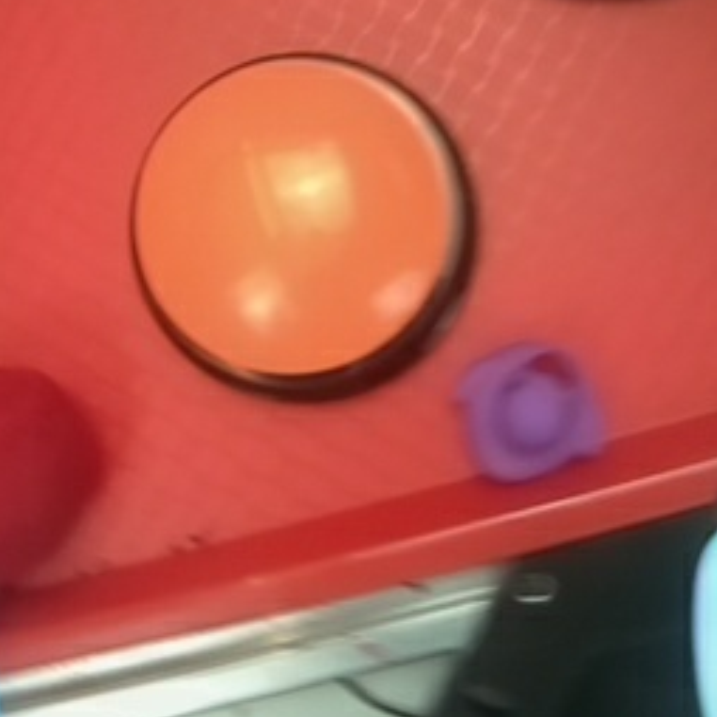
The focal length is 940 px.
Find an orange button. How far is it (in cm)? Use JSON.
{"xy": [306, 201], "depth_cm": 21.2}
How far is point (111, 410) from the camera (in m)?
0.25
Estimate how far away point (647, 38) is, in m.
0.24
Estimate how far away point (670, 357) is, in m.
0.23
